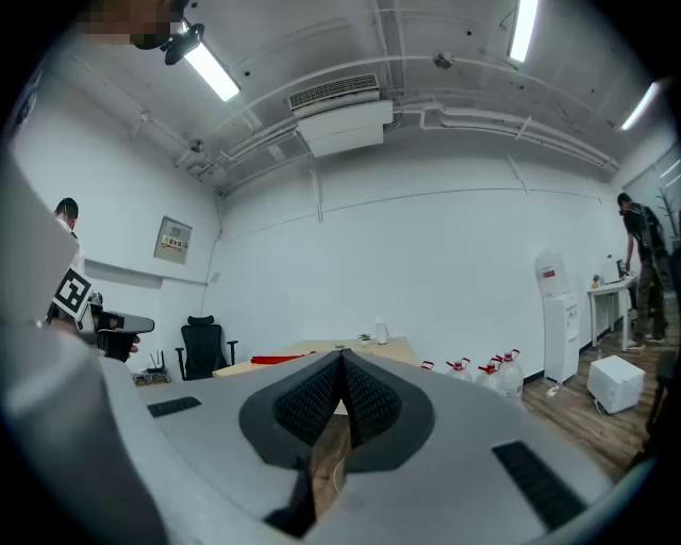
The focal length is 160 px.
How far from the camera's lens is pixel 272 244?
1.847 metres

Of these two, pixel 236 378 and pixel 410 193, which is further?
pixel 410 193

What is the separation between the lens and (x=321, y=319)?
1535 mm

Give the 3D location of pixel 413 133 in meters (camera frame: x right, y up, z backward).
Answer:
(0.984, 1.903, -1.685)

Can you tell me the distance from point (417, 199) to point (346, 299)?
4.169 feet

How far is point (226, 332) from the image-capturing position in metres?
1.810

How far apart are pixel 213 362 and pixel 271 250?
1527 millimetres

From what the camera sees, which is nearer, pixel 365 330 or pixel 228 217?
pixel 365 330

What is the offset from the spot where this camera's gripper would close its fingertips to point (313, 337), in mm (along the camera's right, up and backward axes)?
(-272, -599, -1416)

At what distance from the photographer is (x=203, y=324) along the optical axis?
1.621m

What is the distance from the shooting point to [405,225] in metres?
1.497

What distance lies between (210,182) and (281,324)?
8.166 ft

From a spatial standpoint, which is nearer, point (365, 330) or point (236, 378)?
point (236, 378)

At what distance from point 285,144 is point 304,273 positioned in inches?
72.16

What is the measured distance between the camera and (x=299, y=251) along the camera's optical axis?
5.685 ft

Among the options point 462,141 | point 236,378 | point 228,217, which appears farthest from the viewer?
point 228,217

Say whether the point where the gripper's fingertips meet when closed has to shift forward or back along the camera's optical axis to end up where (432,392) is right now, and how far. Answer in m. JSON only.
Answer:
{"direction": "back", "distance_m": 0.052}

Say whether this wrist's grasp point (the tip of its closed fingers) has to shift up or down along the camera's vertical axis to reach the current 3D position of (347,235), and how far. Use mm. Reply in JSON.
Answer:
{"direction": "up", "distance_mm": 431}

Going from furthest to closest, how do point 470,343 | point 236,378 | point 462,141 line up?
point 462,141, point 470,343, point 236,378

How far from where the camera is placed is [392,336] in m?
1.348

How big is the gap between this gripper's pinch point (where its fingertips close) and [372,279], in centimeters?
141.0

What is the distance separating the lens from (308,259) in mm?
1689

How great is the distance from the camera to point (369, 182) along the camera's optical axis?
1684mm

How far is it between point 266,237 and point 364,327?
155.7 centimetres

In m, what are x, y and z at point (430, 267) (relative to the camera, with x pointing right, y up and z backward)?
(0.819, 0.044, -1.371)

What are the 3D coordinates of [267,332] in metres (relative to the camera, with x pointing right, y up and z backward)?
(-0.830, -0.677, -1.655)

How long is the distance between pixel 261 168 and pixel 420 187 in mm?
2280
